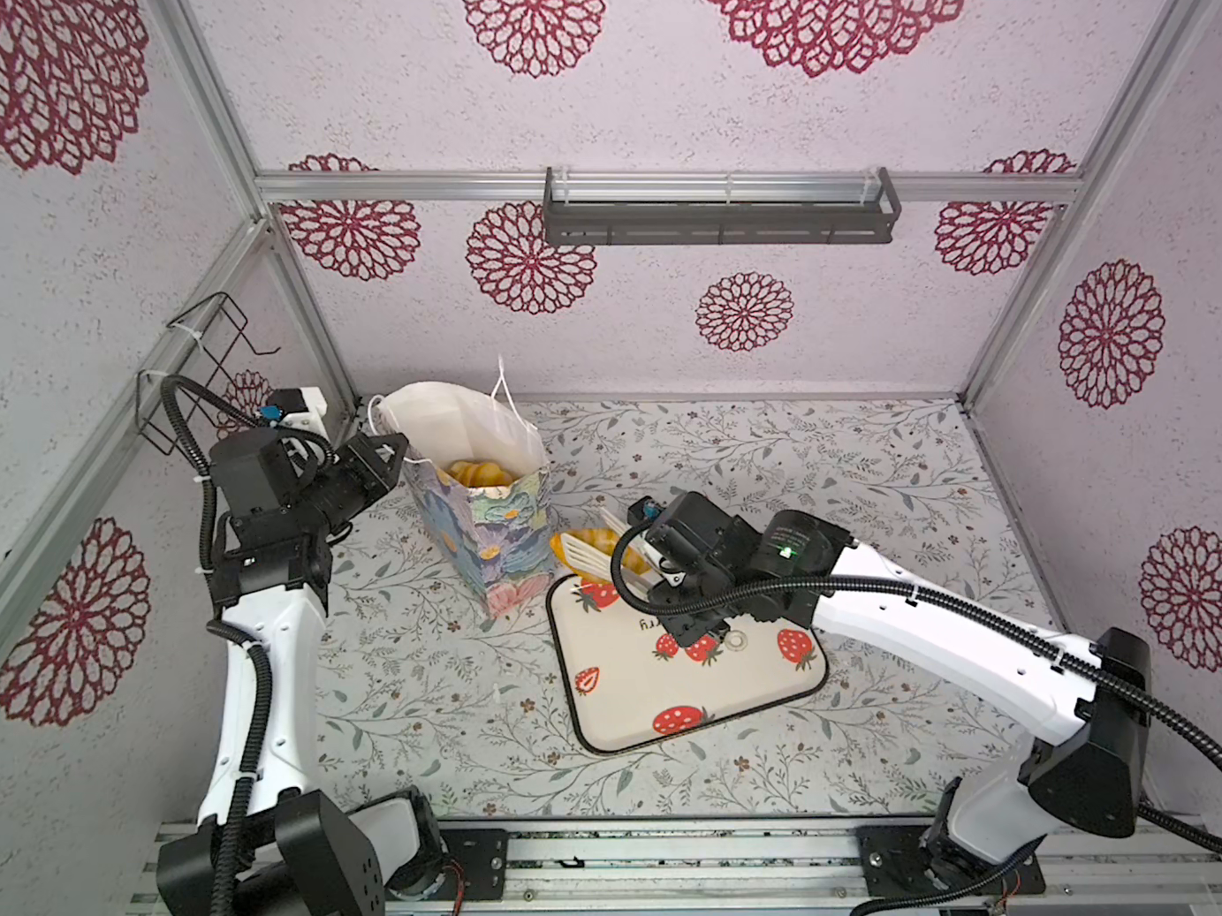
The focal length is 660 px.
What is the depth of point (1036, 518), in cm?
111.8
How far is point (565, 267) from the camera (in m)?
1.078
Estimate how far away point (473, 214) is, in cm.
99.7
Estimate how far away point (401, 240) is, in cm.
102.8
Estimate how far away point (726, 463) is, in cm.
115.1
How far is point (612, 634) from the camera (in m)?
0.942
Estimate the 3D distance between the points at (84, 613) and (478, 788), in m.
0.470
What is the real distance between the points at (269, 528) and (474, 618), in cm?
43.3
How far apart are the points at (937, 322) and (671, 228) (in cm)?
55.2
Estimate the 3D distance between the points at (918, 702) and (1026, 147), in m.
0.787
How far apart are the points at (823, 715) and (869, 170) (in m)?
0.758
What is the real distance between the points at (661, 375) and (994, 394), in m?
0.627
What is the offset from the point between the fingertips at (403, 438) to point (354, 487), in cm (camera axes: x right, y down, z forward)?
-1.5, 5.3, -9.8
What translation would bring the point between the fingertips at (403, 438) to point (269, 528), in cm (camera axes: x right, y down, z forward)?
-4.9, 8.5, -19.2
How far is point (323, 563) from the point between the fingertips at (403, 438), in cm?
22.3
